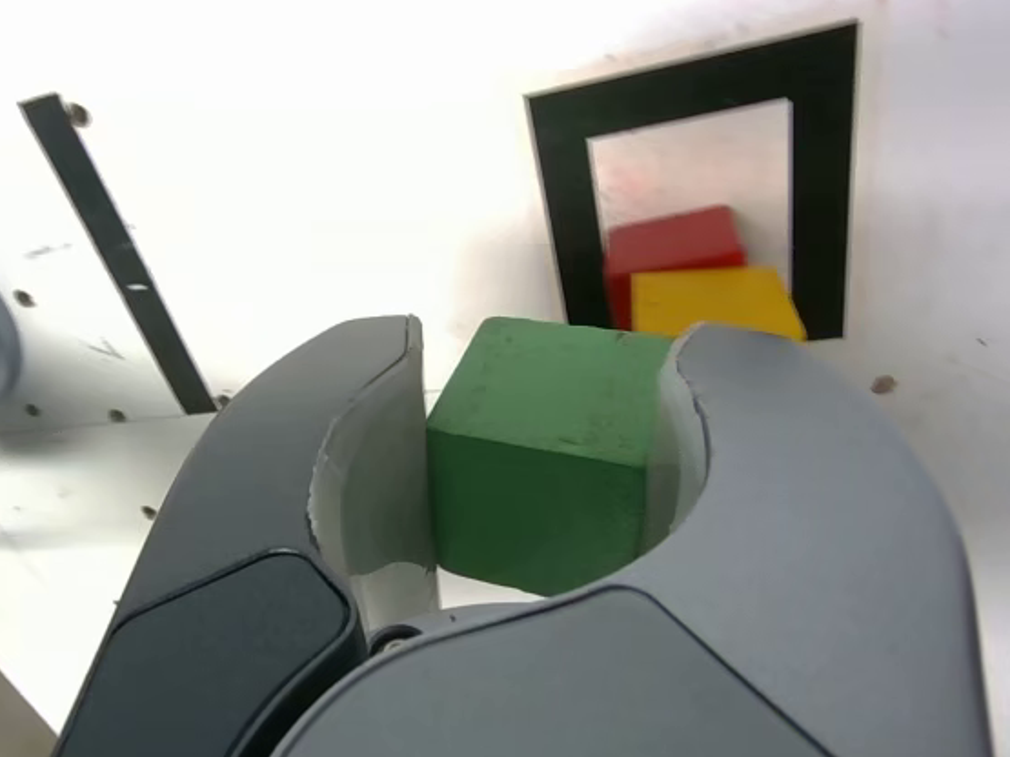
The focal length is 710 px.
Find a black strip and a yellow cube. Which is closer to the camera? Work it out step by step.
Black strip: pixel (60, 144), depth ~ 27.9 cm
Yellow cube: pixel (737, 297), depth ~ 19.6 cm
Comparison: 19.6 < 27.9
Answer: yellow cube
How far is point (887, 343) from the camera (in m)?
0.253
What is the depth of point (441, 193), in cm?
25.8
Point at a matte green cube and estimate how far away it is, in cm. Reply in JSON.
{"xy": [503, 490], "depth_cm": 11.6}
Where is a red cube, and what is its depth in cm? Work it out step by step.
Position in the image: (701, 239)
Endpoints: (606, 281), (743, 251)
Size in the image = sqrt((743 - 606)**2 + (281 - 251)**2) = 140 px
Actual size ~ 4.0 cm
Depth = focal length * actual size / size in the image = 710 * 4.0 / 140 = 20.3 cm
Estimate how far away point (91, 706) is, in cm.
6.3
